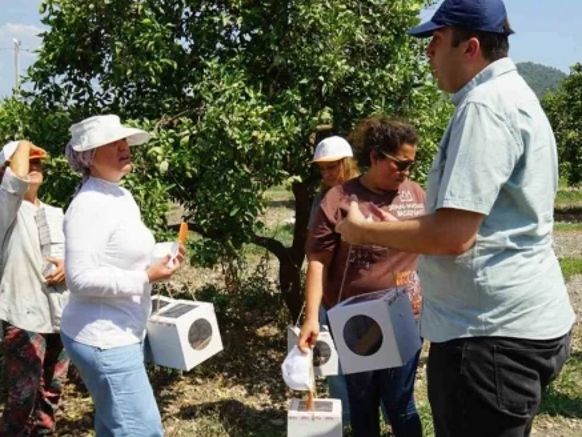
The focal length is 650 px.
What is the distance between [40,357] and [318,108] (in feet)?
8.98

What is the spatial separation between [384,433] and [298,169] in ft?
7.42

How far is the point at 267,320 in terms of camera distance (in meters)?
7.18

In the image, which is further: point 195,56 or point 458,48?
point 195,56

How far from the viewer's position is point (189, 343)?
144 inches

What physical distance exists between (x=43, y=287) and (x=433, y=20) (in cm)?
306

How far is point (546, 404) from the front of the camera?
16.4 ft

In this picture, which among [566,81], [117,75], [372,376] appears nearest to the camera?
[372,376]

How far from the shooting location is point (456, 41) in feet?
7.34

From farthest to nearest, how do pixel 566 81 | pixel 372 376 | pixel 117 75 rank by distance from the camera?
pixel 566 81 > pixel 117 75 > pixel 372 376

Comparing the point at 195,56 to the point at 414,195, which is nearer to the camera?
the point at 414,195

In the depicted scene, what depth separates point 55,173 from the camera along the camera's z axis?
467 cm

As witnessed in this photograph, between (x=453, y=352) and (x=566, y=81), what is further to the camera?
(x=566, y=81)

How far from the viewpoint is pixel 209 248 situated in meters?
5.17

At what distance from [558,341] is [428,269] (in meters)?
0.51

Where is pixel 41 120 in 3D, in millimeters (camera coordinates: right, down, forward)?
(-1804, -710, 4786)

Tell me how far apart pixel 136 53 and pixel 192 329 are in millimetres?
2181

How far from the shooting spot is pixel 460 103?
2208mm

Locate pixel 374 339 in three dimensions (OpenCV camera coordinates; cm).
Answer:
(42, 60, 326)

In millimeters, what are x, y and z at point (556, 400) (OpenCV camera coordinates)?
(2090, 1433, 5087)

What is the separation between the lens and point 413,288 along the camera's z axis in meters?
3.51

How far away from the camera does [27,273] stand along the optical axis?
4.16 m

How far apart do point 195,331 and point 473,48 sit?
7.41 ft
